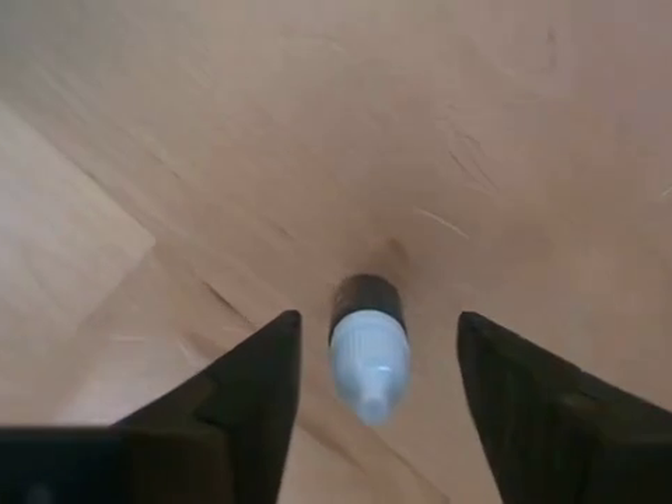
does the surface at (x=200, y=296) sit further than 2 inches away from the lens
Yes.

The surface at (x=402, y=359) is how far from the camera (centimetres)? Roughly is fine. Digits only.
9

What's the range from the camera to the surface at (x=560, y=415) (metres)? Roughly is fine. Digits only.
0.07

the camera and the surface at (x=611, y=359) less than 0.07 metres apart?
No.

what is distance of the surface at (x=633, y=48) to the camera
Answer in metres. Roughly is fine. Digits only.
0.11

